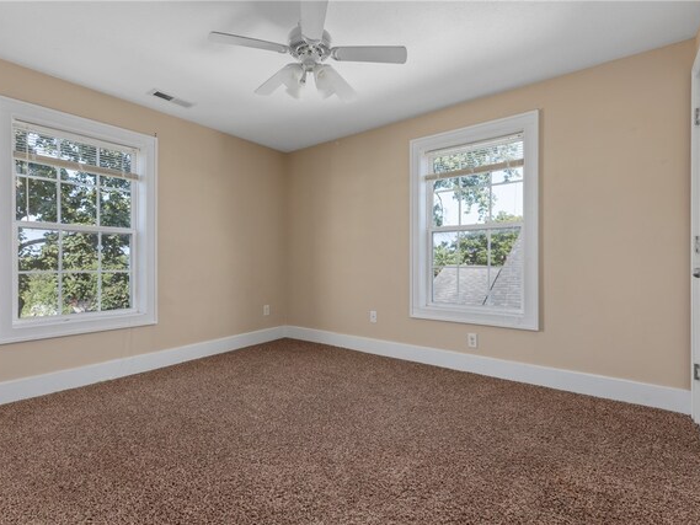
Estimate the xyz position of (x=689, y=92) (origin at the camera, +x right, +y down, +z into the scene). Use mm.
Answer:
(2135, -1069, 2483)

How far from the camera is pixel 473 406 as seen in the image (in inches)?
102

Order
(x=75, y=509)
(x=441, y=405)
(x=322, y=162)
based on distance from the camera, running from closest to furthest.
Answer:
(x=75, y=509), (x=441, y=405), (x=322, y=162)

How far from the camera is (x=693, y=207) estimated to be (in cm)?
239

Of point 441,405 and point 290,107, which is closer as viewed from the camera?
point 441,405

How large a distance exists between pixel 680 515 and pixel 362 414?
1.50 meters

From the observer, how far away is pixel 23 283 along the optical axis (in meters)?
2.72

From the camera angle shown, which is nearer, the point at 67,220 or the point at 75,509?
the point at 75,509

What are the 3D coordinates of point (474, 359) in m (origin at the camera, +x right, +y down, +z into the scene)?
(1.07, 0.85, 3.36)

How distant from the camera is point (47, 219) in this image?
2835mm

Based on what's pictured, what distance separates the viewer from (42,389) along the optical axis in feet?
8.92

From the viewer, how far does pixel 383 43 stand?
8.04 feet

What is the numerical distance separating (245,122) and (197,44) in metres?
1.36

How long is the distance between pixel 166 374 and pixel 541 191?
3445 mm

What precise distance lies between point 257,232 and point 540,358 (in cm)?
315

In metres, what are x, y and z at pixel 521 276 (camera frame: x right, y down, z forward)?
(1.39, 0.11, 3.17)

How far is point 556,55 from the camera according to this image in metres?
2.65

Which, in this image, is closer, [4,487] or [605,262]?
[4,487]

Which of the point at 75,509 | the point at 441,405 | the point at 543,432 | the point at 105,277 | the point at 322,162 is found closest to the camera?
the point at 75,509

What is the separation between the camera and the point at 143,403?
2575mm

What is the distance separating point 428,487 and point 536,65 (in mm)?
2808

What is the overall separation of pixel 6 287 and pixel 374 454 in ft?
8.84

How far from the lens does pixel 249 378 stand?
3158 mm
